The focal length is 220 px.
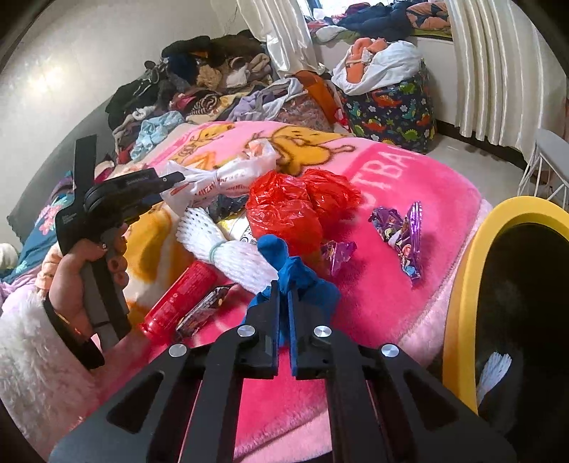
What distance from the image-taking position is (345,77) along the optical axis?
84.8 centimetres

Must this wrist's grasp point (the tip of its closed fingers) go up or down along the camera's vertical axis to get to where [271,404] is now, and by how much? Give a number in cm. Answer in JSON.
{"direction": "down", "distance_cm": 8.6}

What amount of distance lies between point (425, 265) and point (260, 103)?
4.248ft

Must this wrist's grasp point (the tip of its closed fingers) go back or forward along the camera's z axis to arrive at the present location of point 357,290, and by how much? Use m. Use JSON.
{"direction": "forward", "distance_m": 0.034}

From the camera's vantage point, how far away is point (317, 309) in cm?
9.8

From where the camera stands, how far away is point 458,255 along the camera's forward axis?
0.507 ft

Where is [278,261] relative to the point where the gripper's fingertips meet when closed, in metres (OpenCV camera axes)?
(-0.004, -0.019, 0.008)

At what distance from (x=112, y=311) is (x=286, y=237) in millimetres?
181

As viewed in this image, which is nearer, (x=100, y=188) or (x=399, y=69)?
(x=100, y=188)

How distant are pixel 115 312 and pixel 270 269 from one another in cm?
16.1

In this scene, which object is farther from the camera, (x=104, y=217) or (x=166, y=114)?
(x=166, y=114)

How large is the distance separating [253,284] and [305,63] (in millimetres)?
1734

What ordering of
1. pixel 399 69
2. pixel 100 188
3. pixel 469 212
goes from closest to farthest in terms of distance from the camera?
pixel 100 188 → pixel 469 212 → pixel 399 69

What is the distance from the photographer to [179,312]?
0.569 feet

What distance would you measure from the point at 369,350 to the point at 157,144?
51.43 inches

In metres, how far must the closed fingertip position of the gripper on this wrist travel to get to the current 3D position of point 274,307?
0.03

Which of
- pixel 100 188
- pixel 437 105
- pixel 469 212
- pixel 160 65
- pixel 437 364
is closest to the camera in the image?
pixel 437 364

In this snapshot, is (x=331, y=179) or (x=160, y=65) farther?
(x=160, y=65)

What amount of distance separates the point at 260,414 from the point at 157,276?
0.21 meters

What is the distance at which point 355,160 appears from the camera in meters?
0.27

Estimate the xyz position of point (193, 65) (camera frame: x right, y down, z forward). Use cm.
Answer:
(-66.1, -123.9, 114.8)

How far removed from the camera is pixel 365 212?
0.702 feet

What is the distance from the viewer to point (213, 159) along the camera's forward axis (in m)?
0.42

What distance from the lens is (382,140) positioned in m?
1.01

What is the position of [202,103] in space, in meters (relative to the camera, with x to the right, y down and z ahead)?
(-0.595, -0.961, 1.319)

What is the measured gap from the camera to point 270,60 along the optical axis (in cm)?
135.9

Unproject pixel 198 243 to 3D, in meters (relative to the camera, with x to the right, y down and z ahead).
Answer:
(-0.078, 0.008, 0.191)
